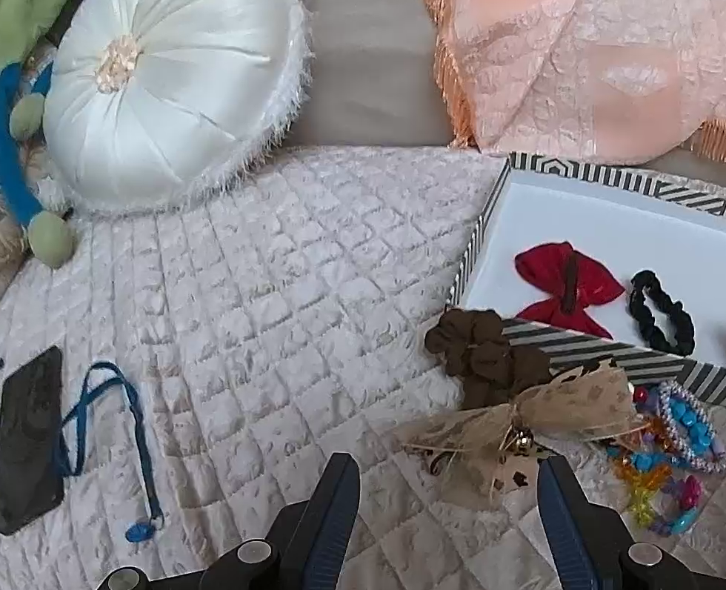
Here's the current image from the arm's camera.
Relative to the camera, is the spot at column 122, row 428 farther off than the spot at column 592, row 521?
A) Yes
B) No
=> A
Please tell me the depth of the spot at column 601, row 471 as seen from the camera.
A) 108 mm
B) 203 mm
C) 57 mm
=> B
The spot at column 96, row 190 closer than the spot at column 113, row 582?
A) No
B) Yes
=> A
